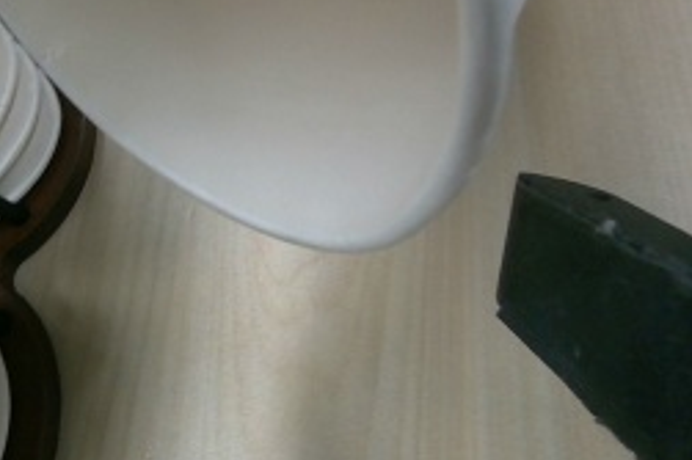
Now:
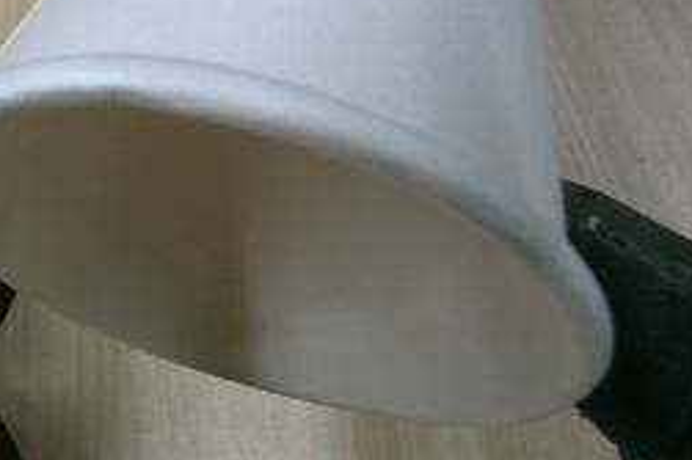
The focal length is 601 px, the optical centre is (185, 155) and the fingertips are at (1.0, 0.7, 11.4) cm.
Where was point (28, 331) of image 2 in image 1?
[84, 241]
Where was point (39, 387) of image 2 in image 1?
[87, 298]
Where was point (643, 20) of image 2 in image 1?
out of view
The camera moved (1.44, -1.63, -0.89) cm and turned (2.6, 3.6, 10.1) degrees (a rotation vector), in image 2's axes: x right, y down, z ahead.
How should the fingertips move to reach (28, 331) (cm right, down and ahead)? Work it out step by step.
Same point in image 1: (84, 241)
Lens distortion: small
With the camera's turn undone = (84, 241) rotated by (-2.6, -3.6, -10.1) degrees = (63, 290)
Shift in y = 290 − 331 = -41 px
Pixels from centre = 290 − 155 = 135 px
Depth = (focal length × move down − pixels from centre × move ahead) / shift = (601 × (-1.63) − 135 × (-0.89)) / (-41) = (-979.63 − (-120.15)) / (-41) = -859.48 / (-41) = 21.0 cm
Right of the camera = (x − centre x) × depth / focal length = (28 − 185) × 21.0 / 601 = -5.5 cm
Down from the camera = (y − centre y) × depth / focal length = (331 − 155) × 21.0 / 601 = 6.1 cm
Offset = (right, down, depth) − fingertips = (-5.5, 6.1, 21.0) − (1.0, 0.7, 11.4) = (-6.5, 5.4, 9.6) cm
If I closed now, would that point be between the fingertips? no
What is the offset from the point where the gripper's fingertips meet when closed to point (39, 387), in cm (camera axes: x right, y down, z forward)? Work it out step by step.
Same point in image 1: (87, 298)
Lens distortion: small
With the camera's turn undone = (87, 298) rotated by (-2.6, -3.6, -10.1) degrees = (76, 348)
Shift in y = 348 − 387 = -39 px
Pixels from centre = 348 − 155 = 193 px
Depth = (focal length × move down − pixels from centre × move ahead) / shift = (601 × (-1.63) − 193 × (-0.89)) / (-39) = (-979.63 − (-171.77)) / (-39) = -807.86 / (-39) = 20.7 cm
Right of the camera = (x − centre x) × depth / focal length = (39 − 185) × 20.7 / 601 = -5.0 cm
Down from the camera = (y − centre y) × depth / focal length = (387 − 155) × 20.7 / 601 = 8.0 cm
Offset = (right, down, depth) − fingertips = (-5.0, 8.0, 20.7) − (1.0, 0.7, 11.4) = (-6.0, 7.3, 9.3) cm
If I closed now, would that point be between the fingertips? no
